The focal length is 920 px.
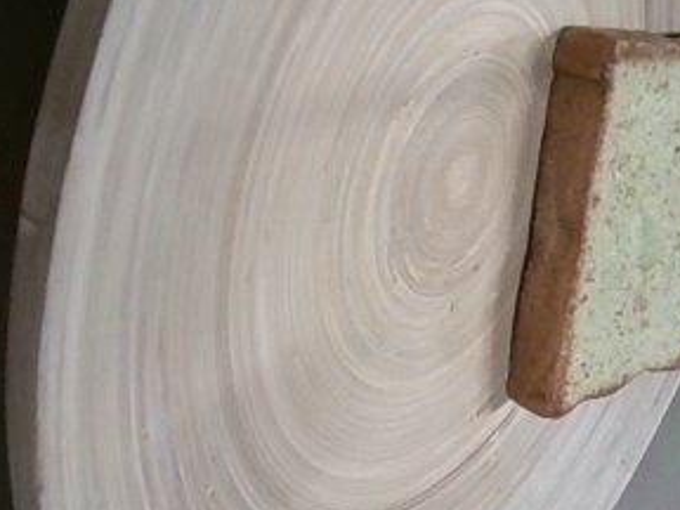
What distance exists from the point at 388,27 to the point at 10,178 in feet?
0.287

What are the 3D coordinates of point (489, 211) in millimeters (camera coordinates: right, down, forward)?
(42, -12, 262)

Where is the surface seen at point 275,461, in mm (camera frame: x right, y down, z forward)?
(-15, 47, 209)

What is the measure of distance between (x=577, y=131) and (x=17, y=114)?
0.163 m

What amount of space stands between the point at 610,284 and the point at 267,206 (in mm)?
139

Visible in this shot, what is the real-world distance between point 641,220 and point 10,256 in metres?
0.191

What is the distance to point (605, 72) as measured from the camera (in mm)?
251

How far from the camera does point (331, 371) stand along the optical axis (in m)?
0.224

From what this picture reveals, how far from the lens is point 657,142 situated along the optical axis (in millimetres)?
272

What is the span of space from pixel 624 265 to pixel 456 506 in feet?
0.293

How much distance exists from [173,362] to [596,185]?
14.9 cm

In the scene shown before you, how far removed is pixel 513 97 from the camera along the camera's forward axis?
252mm

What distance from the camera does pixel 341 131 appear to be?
19.7cm

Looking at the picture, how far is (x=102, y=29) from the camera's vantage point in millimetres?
105

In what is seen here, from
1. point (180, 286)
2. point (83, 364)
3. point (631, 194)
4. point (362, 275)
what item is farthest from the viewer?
point (631, 194)

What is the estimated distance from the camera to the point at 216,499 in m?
0.187

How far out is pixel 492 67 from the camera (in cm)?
23.8

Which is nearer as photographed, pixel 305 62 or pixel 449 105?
pixel 305 62

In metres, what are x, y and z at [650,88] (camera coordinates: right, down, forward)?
(0.086, -0.046, 0.262)

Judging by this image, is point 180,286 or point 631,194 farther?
point 631,194

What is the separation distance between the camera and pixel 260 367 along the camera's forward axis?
0.197 metres

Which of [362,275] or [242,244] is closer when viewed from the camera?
[242,244]

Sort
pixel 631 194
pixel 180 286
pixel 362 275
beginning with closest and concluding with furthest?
pixel 180 286, pixel 362 275, pixel 631 194
